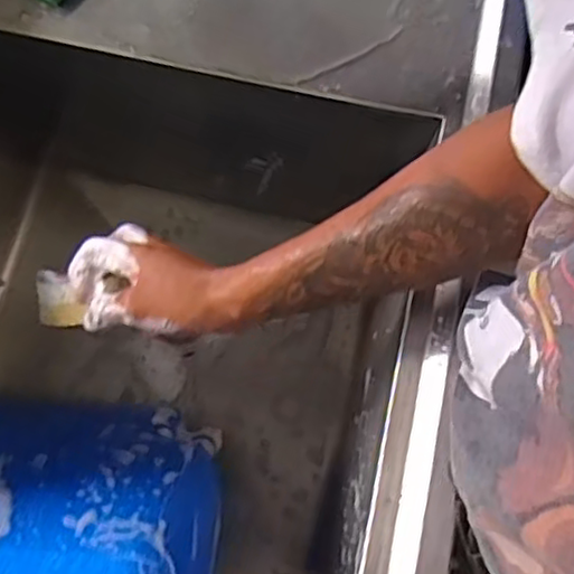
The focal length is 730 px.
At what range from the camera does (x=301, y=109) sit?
0.60 m

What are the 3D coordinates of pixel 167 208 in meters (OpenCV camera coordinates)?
(-0.159, -0.105, 0.961)

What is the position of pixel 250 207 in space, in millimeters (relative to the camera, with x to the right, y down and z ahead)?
(-48, -105, 940)

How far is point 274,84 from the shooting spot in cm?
58.1

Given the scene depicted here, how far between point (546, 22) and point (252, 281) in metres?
0.24

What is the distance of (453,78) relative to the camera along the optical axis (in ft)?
1.90

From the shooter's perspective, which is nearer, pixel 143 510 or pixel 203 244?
pixel 143 510

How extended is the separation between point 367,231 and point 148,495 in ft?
0.98

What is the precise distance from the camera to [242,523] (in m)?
0.90

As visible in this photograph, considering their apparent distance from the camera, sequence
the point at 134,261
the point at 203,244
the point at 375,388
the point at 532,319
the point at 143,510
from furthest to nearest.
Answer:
the point at 203,244 → the point at 375,388 → the point at 143,510 → the point at 134,261 → the point at 532,319

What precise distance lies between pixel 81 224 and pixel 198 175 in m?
0.18

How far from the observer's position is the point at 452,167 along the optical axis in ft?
1.39

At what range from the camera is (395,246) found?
0.45 m

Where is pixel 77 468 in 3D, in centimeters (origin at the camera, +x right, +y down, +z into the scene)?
(-17.5, 14.7, 63.4)

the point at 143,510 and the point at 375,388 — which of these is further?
the point at 375,388

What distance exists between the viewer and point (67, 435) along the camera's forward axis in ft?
2.31

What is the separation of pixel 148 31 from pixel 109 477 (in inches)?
14.46

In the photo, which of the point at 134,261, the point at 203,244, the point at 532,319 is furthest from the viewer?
the point at 203,244

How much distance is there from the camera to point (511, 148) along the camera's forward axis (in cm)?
40.0

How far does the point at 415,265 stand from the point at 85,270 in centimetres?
24.5

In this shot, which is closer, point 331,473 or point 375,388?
point 375,388

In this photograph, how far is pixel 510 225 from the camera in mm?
421

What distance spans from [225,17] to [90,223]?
442mm
